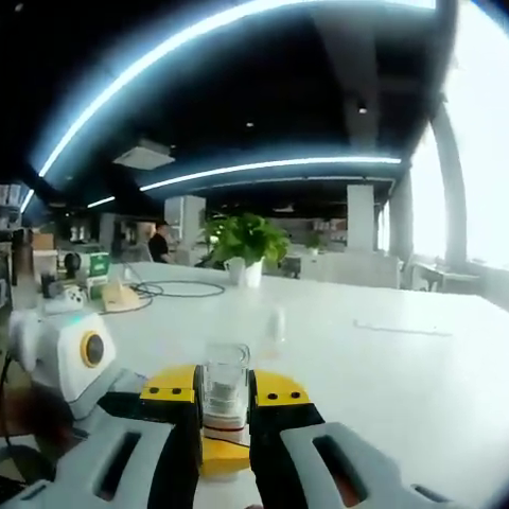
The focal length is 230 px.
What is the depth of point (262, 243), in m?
0.892
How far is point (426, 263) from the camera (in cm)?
186.7
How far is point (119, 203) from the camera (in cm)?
512.2
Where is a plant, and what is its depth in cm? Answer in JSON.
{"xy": [246, 235], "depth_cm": 88.5}
